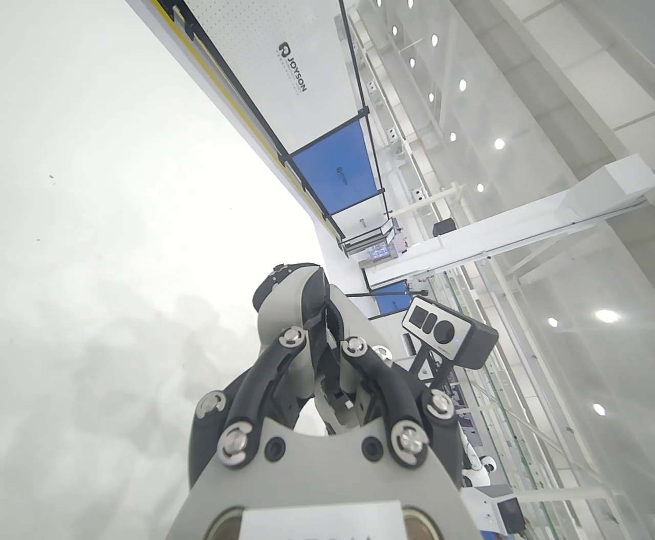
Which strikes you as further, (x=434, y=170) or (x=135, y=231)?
(x=434, y=170)

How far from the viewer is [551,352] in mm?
3847

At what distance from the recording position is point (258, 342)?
0.309 m

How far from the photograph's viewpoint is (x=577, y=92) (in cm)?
252.1

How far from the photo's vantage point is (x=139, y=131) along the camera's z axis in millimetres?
235

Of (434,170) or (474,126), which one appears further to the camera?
(434,170)

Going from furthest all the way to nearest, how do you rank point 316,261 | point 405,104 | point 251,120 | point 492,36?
point 405,104, point 492,36, point 251,120, point 316,261

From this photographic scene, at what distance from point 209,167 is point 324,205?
3303mm

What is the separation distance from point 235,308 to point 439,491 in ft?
0.891

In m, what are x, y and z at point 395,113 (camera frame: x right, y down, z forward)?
(1.550, -3.752, 4.978)

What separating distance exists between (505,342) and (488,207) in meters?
2.717

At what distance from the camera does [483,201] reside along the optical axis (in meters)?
4.252

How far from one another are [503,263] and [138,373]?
18.604ft

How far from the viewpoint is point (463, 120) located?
13.599 feet

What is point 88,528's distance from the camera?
0.114 meters

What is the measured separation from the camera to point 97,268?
0.164 meters

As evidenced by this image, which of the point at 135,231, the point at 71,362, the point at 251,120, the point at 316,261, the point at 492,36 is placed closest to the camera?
the point at 71,362

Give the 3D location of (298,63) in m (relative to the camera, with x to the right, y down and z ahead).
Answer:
(-0.209, -1.766, 1.804)

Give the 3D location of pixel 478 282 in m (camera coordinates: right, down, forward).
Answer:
(3.331, -0.079, 4.946)

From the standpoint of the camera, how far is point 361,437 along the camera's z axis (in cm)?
6.1

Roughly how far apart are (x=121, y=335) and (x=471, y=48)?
575.3 centimetres

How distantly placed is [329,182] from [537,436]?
5940mm

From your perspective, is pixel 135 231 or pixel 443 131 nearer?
pixel 135 231
